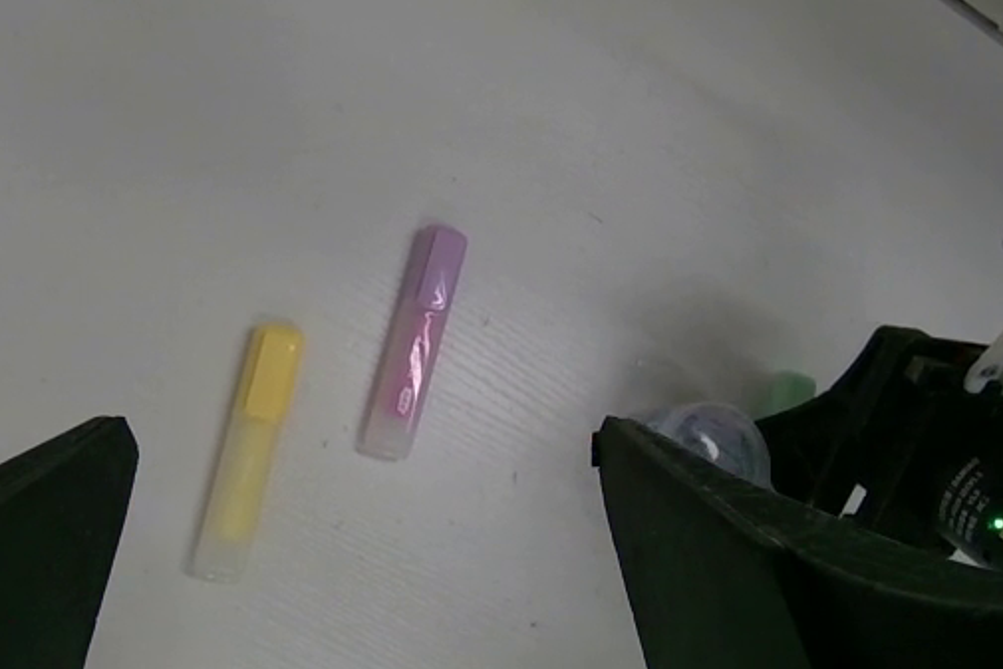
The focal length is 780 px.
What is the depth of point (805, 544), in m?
0.084
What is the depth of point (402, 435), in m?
0.372
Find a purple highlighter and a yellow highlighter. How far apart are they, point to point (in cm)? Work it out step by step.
Purple highlighter: at (418, 340), depth ≈ 37.6 cm
Yellow highlighter: at (251, 447), depth ≈ 35.2 cm
Gap across the image ≈ 9.0 cm
Depth gap = 37.6 - 35.2 = 2.4 cm
Distance = √(gap across the image² + depth gap²) = √(9.0² + 2.4²) = 9.3 cm
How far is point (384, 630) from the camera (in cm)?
36.5
